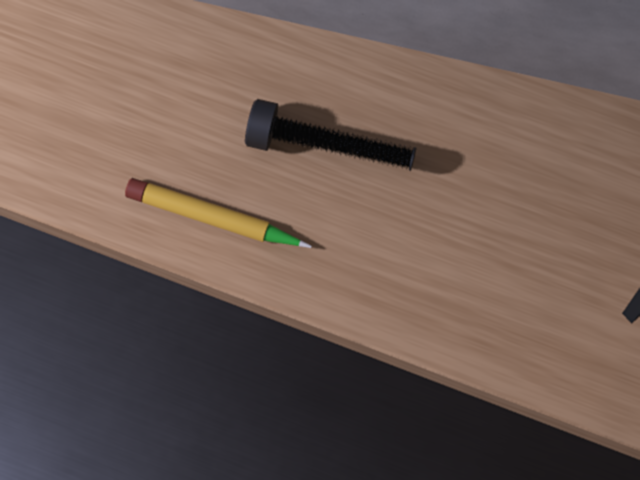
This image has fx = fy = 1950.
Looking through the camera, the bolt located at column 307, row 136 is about 1195 millimetres away.
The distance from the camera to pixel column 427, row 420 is 2004 millimetres.
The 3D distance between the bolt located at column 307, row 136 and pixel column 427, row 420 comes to 856 millimetres.
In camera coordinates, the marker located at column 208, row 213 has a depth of 1190 millimetres.
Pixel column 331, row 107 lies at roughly 1220 millimetres from the camera.
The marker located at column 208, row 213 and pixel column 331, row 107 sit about 105 millimetres from each other.
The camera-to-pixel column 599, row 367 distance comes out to 1178 millimetres.
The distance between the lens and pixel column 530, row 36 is 1162 millimetres.
